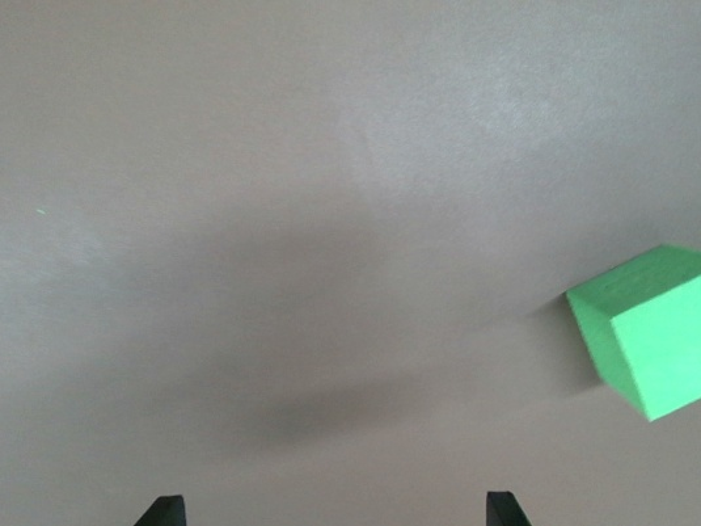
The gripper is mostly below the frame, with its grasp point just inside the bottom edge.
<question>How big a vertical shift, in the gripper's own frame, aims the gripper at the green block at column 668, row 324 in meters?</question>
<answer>up 0.047</answer>
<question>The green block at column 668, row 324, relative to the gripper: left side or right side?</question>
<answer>right</answer>
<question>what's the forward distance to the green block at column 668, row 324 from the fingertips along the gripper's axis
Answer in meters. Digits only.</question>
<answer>0.079</answer>
